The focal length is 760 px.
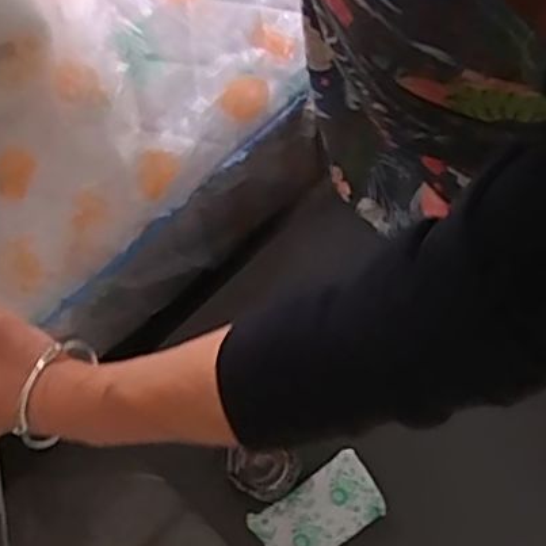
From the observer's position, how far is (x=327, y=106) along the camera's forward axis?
0.835 metres

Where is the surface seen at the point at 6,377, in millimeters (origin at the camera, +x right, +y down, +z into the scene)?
(-151, 59, 429)

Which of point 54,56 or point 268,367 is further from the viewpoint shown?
point 54,56

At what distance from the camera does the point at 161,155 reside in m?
0.783

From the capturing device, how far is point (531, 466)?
767 millimetres

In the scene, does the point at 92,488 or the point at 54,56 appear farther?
the point at 92,488

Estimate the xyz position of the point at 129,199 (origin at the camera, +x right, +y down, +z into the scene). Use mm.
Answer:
(-145, -72, 780)

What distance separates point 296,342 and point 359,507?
0.448 m

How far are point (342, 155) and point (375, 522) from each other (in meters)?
0.389

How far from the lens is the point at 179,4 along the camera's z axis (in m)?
0.882

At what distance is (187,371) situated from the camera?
393 millimetres

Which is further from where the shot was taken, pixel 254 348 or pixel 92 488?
pixel 92 488

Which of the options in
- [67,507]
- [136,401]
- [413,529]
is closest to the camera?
[136,401]

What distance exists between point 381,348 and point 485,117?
232mm

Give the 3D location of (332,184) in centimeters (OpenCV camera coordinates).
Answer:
(6.7, -9.7, 86.7)

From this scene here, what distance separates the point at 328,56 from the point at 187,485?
18.50 inches

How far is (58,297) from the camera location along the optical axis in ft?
2.494

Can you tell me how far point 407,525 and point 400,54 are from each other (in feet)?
1.595

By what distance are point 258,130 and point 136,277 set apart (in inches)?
8.24

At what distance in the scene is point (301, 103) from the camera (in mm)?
868

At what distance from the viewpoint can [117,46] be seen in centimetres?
84.3

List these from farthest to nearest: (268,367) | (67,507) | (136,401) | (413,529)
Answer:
1. (67,507)
2. (413,529)
3. (136,401)
4. (268,367)

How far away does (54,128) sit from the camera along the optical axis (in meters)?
0.797
